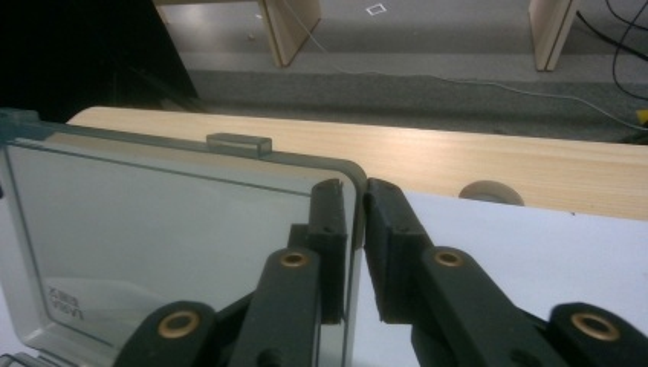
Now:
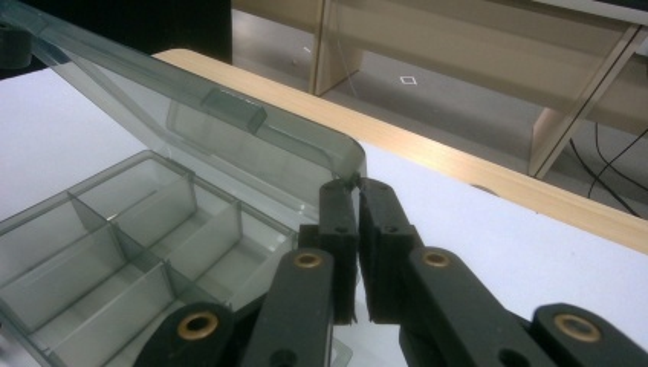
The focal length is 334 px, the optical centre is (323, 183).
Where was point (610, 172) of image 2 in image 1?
[635, 31]
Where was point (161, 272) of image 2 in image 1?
out of view
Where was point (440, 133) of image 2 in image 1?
[428, 58]
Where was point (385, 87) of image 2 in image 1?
[354, 27]
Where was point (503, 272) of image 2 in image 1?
hidden
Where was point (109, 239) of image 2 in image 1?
out of view
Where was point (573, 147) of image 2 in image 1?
[582, 18]
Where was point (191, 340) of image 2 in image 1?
on the gripper
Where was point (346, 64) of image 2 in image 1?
[304, 19]
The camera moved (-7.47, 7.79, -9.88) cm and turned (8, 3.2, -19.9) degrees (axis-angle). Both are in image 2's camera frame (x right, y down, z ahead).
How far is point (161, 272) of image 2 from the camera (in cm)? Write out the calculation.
In image 1: out of view, so can't triangulate
Depth ≈ 19.4 cm
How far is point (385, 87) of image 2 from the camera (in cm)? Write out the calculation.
In image 1: (354, 27)
Lens distortion: small
With the camera's turn undone = (354, 27) rotated by (-8, -3.2, 19.9) degrees = (375, 96)
Parallax in x = 375 - 385 = -10 px
Pixels from centre = 375 - 323 = 52 px
Depth = (focal length · move right - pixels from centre · move ahead) / parallax = (334 · (-7.47) - 52 · (-9.88)) / (-10) = (-2494.98 - (-513.76)) / (-10) = -1981.22 / (-10) = 198.1 cm
